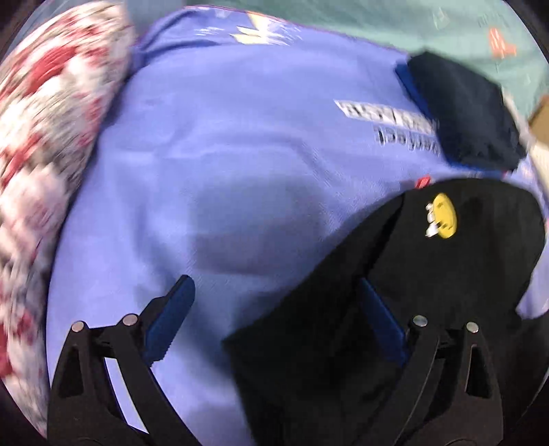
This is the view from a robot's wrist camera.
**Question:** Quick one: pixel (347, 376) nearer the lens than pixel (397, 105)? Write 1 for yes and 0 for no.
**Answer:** 1

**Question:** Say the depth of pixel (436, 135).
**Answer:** 19.3 centimetres.

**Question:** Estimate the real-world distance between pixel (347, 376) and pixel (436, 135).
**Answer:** 27.4 centimetres.

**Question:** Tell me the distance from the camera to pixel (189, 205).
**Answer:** 14.5 centimetres.

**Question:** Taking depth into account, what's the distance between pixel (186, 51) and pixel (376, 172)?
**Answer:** 28.8 centimetres.

